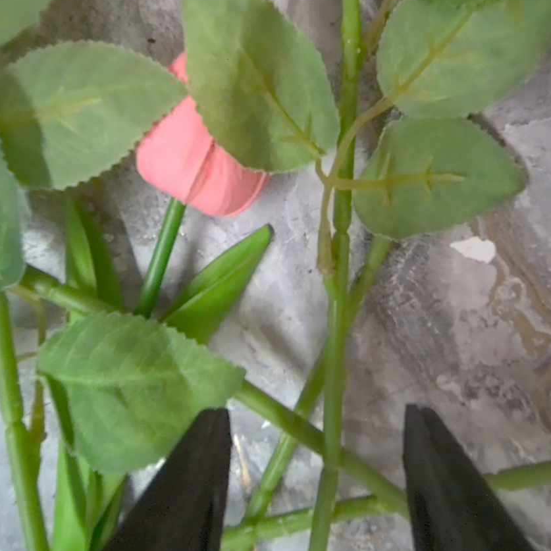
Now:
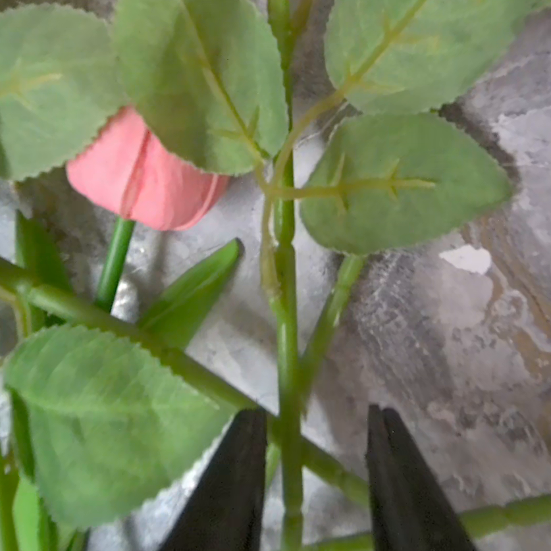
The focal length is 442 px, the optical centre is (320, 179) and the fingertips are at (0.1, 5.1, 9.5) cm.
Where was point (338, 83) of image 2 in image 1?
[388, 92]
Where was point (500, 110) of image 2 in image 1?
[506, 120]
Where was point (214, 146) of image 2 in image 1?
[278, 151]
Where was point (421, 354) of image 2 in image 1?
[432, 332]
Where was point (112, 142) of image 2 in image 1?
[186, 137]
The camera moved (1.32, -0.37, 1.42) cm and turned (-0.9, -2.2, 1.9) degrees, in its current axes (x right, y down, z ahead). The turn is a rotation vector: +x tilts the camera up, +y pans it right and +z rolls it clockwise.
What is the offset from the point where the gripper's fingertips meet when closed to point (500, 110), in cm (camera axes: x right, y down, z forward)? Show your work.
In image 1: (506, 120)
Lens distortion: small
With the camera's turn undone = (506, 120) rotated by (0.9, 2.2, -1.9) degrees = (525, 105)
Disparity in x = 525 - 500 = 25 px
Pixels from centre = 525 - 320 = 205 px
Depth = (focal length * move right - pixels from centre * move ahead) / disparity = (442 * 1.32 - 205 * 1.42) / 25 = (583.44 - 291.1) / 25 = 292.34 / 25 = 11.7 cm
Right of the camera = (x - centre x) * depth / focal length = (500 - 320) * 11.7 / 442 = 4.8 cm
Down from the camera = (y - centre y) * depth / focal length = (110 - 179) * 11.7 / 442 = -1.8 cm
From the fingertips = (right, down, depth) - fingertips = (4.8, -1.8, 11.7) - (0.1, 5.1, 9.5) = (4.7, -6.9, 2.2) cm
Would closing now pinch that exact spot? no
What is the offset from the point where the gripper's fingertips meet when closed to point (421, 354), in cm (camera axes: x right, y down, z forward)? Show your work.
In image 1: (432, 332)
Lens distortion: small
With the camera's turn undone = (432, 332) rotated by (0.9, 2.2, -1.9) degrees = (455, 322)
Disparity in x = 455 - 421 = 34 px
Pixels from centre = 455 - 320 = 135 px
Depth = (focal length * move right - pixels from centre * move ahead) / disparity = (442 * 1.32 - 135 * 1.42) / 34 = (583.44 - 191.7) / 34 = 391.74 / 34 = 11.5 cm
Right of the camera ≈ 2.6 cm
Down from the camera ≈ 4.3 cm
From the fingertips = (right, down, depth) - fingertips = (2.6, 4.3, 11.5) - (0.1, 5.1, 9.5) = (2.5, -0.8, 2.0) cm
Would closing now pinch that exact spot? no
